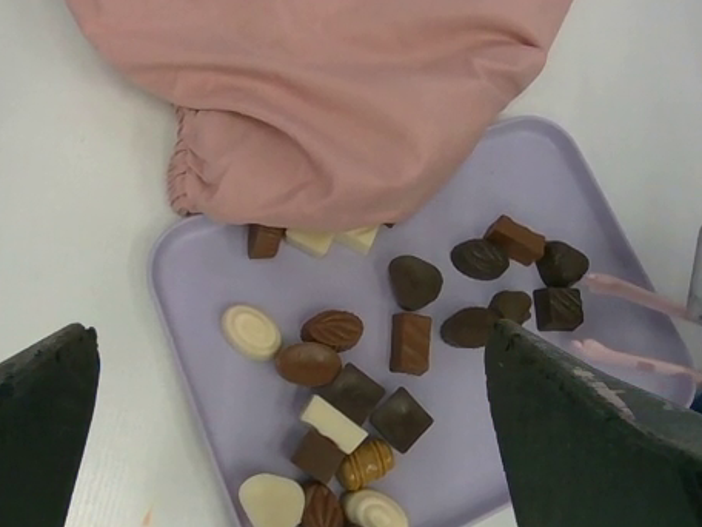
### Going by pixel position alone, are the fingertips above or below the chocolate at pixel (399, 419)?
above

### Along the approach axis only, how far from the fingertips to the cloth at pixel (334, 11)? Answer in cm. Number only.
30.6

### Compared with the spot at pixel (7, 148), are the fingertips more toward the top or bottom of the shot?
bottom

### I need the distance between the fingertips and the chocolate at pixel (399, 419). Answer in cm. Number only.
24.2

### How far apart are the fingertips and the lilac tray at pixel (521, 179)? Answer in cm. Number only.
35.2

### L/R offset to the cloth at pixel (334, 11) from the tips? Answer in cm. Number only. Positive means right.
+2.7

